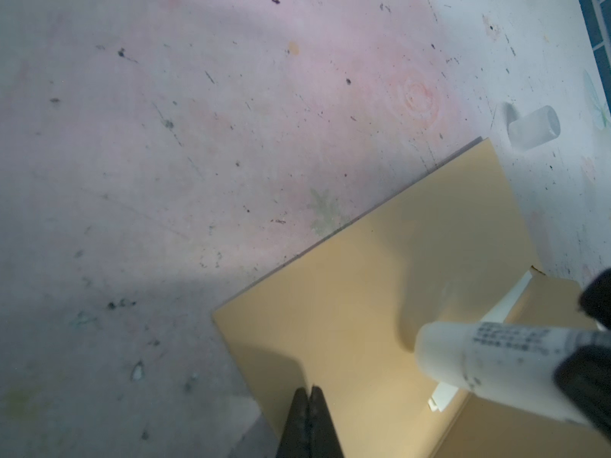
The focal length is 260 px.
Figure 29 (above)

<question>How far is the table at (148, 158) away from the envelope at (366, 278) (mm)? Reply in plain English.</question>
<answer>Roughly 98 mm in a straight line.</answer>
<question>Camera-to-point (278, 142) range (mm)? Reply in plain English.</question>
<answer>It's 117 mm away.</answer>
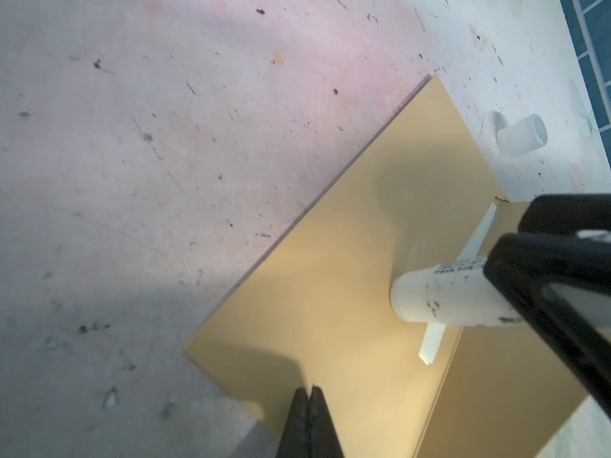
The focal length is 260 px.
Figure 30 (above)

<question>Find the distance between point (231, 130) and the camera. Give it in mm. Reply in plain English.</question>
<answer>110 mm.</answer>
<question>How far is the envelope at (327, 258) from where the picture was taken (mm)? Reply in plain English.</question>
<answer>Maybe 114 mm.</answer>
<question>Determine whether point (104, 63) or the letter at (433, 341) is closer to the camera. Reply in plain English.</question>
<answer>The nearer one is point (104, 63).</answer>
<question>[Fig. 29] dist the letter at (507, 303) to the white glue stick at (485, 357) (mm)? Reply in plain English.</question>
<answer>I get 116 mm.</answer>
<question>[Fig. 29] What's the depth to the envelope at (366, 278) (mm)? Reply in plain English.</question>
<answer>Somewhere near 120 mm.</answer>
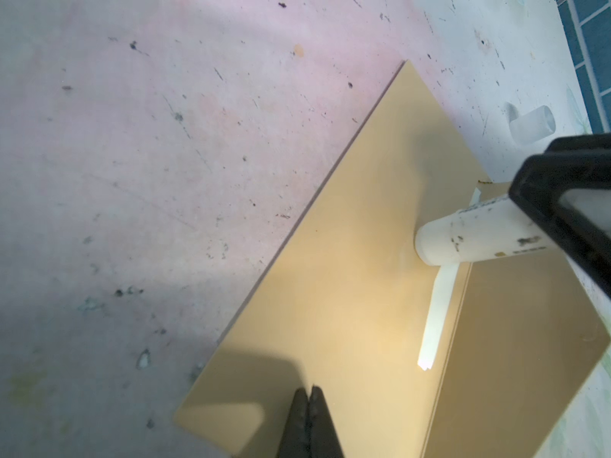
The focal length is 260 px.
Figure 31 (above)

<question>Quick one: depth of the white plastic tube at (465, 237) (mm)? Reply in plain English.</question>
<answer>It's about 122 mm away.</answer>
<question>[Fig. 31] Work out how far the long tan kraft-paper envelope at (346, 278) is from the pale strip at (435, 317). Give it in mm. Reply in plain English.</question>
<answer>Roughly 64 mm.</answer>
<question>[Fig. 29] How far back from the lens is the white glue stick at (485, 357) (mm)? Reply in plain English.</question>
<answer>It's about 83 mm away.</answer>
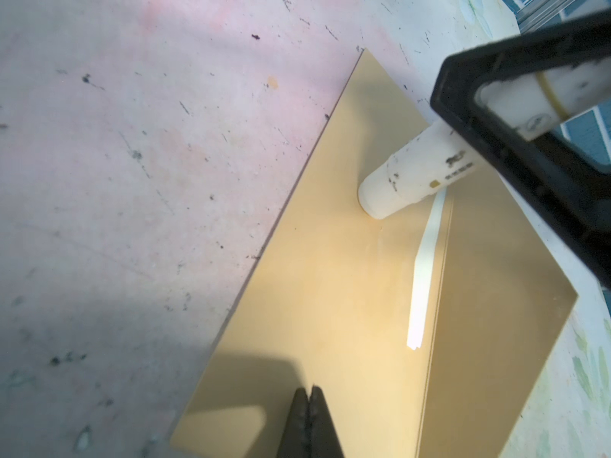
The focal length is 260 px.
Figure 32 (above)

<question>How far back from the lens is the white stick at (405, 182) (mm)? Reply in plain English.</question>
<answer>I'd estimate 122 mm.</answer>
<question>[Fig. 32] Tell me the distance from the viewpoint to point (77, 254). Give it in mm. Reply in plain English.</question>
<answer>The depth is 74 mm.</answer>
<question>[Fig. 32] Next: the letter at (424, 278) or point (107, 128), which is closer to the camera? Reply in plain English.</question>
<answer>Point (107, 128) is nearer the lens.</answer>
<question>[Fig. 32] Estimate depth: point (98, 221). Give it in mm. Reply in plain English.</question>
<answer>The camera is 79 mm from point (98, 221).</answer>
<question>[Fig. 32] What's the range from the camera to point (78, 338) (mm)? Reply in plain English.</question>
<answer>About 68 mm.</answer>
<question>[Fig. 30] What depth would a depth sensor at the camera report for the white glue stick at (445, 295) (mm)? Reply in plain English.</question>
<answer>Its depth is about 101 mm.</answer>
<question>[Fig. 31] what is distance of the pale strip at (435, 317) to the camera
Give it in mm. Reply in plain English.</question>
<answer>Somewhere near 140 mm.</answer>
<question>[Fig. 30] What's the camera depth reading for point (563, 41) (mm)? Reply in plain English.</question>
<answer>About 384 mm.</answer>
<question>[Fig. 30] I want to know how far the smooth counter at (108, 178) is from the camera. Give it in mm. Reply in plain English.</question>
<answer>Close to 85 mm.</answer>
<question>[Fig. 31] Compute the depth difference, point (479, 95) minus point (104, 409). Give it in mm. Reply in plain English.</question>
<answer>163 mm farther.</answer>
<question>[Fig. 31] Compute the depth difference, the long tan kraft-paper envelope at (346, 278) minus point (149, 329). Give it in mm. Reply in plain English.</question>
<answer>by 38 mm</answer>
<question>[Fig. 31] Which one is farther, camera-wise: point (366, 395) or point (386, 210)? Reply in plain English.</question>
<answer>My answer is point (386, 210).</answer>
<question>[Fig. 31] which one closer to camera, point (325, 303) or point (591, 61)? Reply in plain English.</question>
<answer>Point (325, 303), by the look of it.</answer>
